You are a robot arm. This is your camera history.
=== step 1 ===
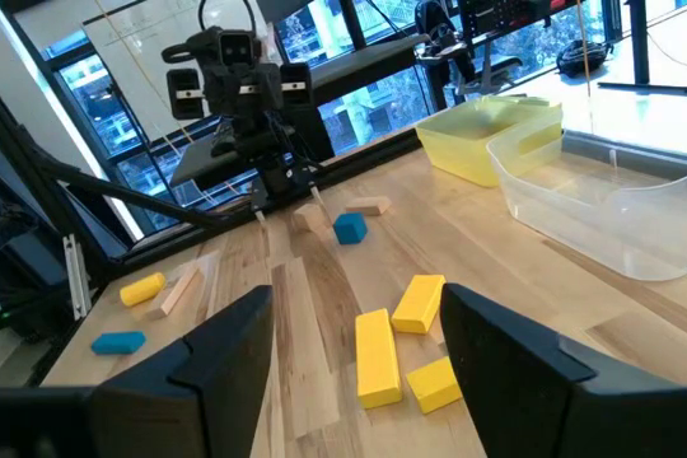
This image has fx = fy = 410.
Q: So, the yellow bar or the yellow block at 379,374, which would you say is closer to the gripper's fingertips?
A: yellow block
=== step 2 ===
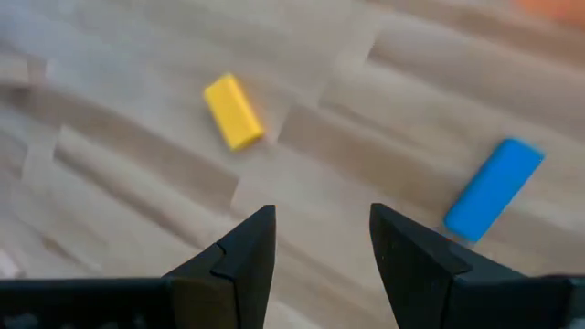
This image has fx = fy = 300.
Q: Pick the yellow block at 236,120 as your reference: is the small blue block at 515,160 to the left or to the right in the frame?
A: right
